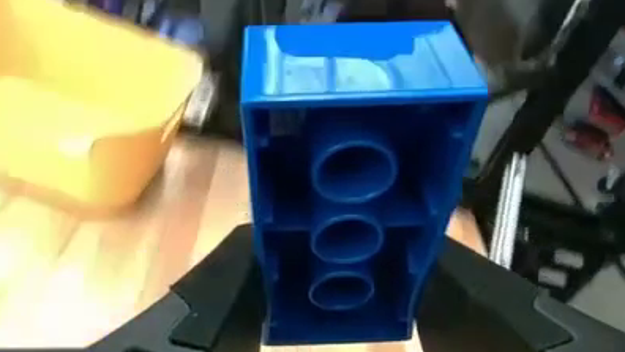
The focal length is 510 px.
Q: Compute the depth of the blue block at (x=363, y=182) in camera coordinates.
1: 3in
2: 2in
A: 1
Q: What is the depth value of the point at (x=272, y=62)?
1: 2in
2: 3in
3: 5in
A: 2
Q: hey which is further back, the point at (x=603, y=303) or the point at (x=0, y=262)
1: the point at (x=0, y=262)
2: the point at (x=603, y=303)
A: 2
Q: I'd like the distance from the camera to the point at (x=346, y=57).
1: 3in
2: 4in
A: 1
Q: Of the two, the point at (x=313, y=73) and the point at (x=87, y=248), which is closest to the camera?
1: the point at (x=313, y=73)
2: the point at (x=87, y=248)
A: 1
